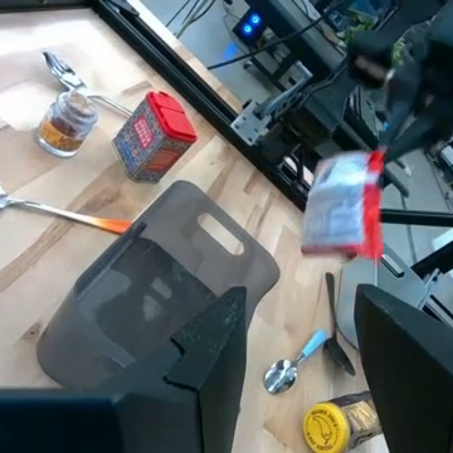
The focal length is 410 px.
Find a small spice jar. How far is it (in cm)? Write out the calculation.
Pixel: (68, 121)
Edge pixels: (48, 152), (85, 96)
Size in pixels = sqrt((85 - 48)**2 + (152 - 96)**2) = 67 px
Physical size ~ 6.6 cm
Distance from the camera = focal length * physical size / size in pixels = 410 * 6.6 / 67 = 40.4 cm
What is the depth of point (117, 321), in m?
0.345
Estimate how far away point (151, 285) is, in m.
0.393
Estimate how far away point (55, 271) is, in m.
0.333
